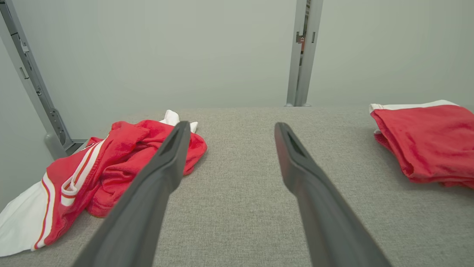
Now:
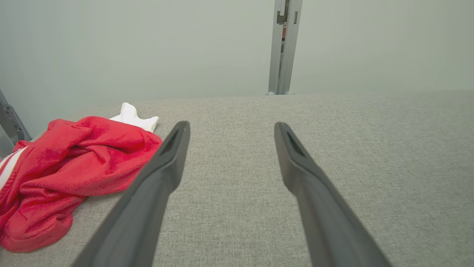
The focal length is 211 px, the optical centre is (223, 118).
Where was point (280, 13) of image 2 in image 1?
[299, 33]
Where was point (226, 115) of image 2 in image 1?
[253, 123]
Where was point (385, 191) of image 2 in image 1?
[385, 185]
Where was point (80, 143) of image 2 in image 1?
[143, 140]
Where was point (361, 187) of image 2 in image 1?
[366, 182]
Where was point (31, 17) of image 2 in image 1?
[82, 34]
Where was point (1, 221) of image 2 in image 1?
[90, 194]
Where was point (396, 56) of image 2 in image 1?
[410, 72]
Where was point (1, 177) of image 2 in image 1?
[89, 162]
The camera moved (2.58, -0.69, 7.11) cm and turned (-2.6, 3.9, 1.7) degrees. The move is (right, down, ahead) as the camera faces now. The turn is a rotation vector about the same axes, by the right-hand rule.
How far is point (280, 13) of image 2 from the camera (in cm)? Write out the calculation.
Same point in image 1: (299, 33)
Lens distortion: small
Corrected for the turn = (299, 33) rotated by (2.6, -3.9, -1.7) degrees = (282, 22)
Shift in y = 22 - 13 = 9 px, too small to triangulate
Depth ≈ 62.1 cm
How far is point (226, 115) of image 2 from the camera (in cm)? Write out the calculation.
Same point in image 1: (253, 123)
Lens distortion: small
Corrected for the turn = (253, 123) rotated by (2.6, -3.9, -1.7) degrees = (238, 113)
Shift in x = 238 - 226 = 12 px
Pixels from centre = 238 - 223 = 15 px
Depth = (focal length · move right - pixels from centre · move ahead) / shift = (211 · 2.58 - 15 · 7.11) / 12 = (544.38 - 106.65) / 12 = 437.73 / 12 = 36.5 cm
